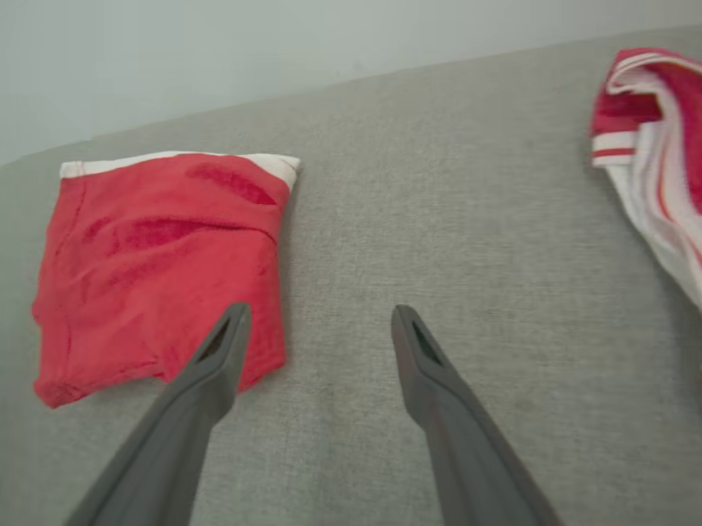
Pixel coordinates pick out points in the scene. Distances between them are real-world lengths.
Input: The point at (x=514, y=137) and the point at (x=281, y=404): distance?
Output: 20.3 centimeters
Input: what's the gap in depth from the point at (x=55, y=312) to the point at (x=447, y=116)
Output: 7.7 centimeters
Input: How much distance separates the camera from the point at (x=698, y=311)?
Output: 14.8 centimeters
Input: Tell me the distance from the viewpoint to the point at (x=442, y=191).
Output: 21.3 centimeters
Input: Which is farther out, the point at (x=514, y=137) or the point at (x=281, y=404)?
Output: the point at (x=514, y=137)
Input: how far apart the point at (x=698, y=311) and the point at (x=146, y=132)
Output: 47.0 centimeters
